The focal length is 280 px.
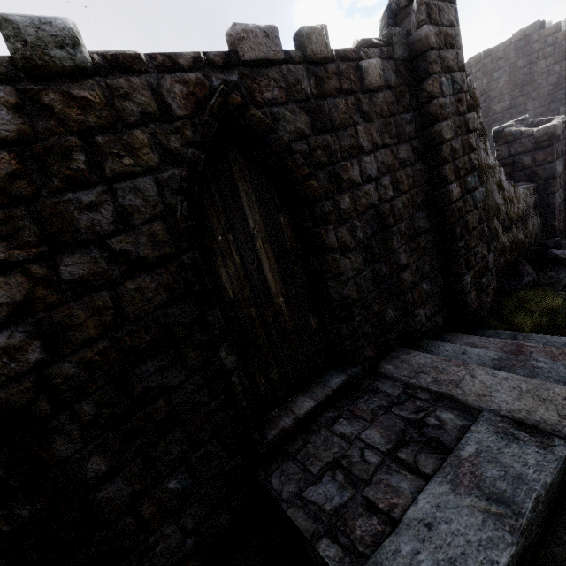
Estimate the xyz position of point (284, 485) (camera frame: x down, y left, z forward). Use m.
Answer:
(2.41, -0.02, 3.38)

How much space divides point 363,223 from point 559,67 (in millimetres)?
17834

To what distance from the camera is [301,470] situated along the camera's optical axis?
11.4ft

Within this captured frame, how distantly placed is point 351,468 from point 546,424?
212 centimetres

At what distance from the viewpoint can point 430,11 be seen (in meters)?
4.55

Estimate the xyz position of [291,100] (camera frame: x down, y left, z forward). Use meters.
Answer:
(-2.26, -0.10, 3.50)

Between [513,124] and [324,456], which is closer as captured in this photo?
[324,456]

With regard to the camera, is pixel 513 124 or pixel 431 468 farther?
pixel 513 124

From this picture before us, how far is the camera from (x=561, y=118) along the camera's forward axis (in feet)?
26.8

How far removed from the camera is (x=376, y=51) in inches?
170

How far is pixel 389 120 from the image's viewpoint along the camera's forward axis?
15.1 ft

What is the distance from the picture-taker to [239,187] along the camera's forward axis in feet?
11.6

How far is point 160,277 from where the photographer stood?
9.27ft

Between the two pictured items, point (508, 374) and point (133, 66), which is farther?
point (508, 374)

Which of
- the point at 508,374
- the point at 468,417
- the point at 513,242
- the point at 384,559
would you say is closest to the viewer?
the point at 384,559

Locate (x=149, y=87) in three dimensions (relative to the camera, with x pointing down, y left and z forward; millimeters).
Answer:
(-1801, 1232, 2602)

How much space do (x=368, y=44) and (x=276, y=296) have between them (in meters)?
4.15

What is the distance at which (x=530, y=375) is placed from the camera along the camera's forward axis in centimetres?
388

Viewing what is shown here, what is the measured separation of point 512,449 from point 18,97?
5362 mm

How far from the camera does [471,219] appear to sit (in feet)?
18.5

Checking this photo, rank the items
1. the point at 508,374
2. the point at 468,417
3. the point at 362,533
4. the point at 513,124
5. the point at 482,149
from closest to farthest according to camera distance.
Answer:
the point at 362,533
the point at 468,417
the point at 508,374
the point at 482,149
the point at 513,124

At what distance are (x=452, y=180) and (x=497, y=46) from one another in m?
16.6

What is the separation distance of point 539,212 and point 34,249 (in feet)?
38.1
